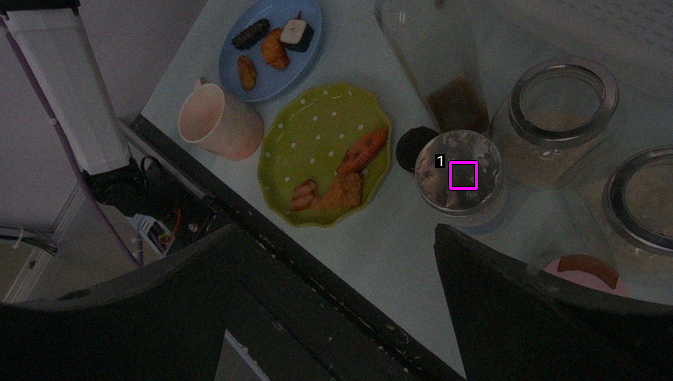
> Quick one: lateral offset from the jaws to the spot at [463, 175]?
Right 8.1 cm.
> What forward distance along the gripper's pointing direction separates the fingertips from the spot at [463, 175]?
About 6.7 cm.
